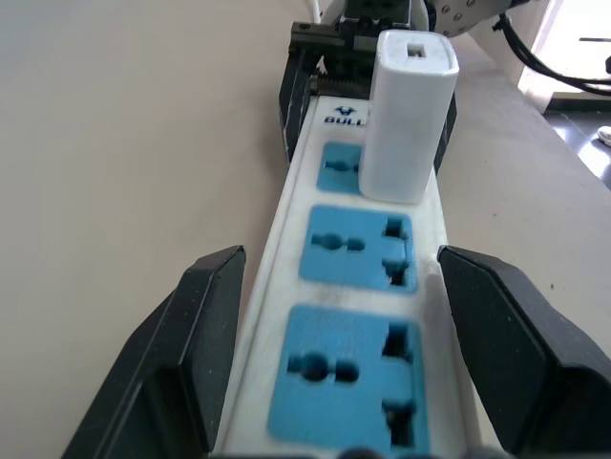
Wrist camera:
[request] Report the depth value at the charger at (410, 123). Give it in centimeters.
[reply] The camera is 11.4 cm from the charger at (410, 123).
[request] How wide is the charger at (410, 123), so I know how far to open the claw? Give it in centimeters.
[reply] Around 2.3 cm, I'd say.
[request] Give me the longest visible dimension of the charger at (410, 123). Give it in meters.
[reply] 0.057 m end to end.
